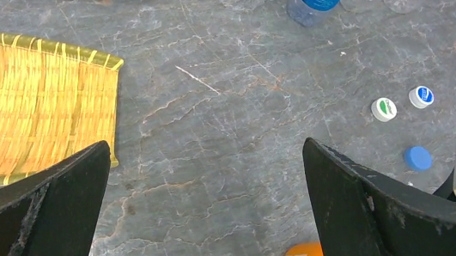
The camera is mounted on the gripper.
Query: Estimate the cap at (x=417, y=157)'s real width, not how big it looks in the image. Answer in centimetres. Leave out the unit.
Result: 3.6
Query: Please tell me the depth of the cap at (x=417, y=157) as seen from the camera. Answer in centimetres. Leave out the unit.
Result: 44.2
